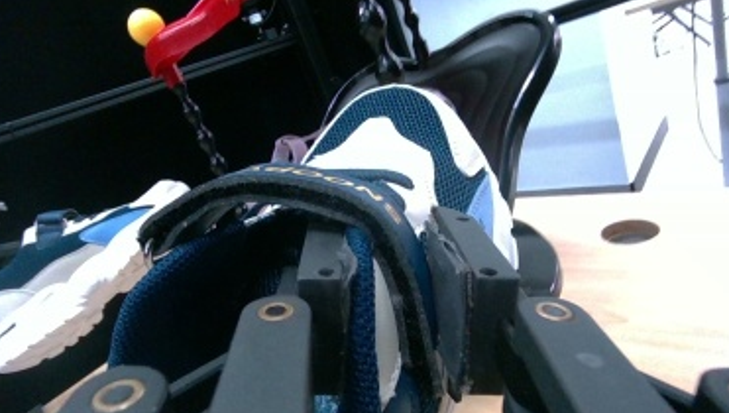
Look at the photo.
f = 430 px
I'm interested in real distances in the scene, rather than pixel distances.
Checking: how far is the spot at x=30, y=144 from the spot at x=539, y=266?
about 1170 millimeters
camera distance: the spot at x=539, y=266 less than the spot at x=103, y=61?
yes
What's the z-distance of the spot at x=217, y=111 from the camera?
about 1380 millimeters
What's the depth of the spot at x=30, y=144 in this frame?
about 1013 millimeters
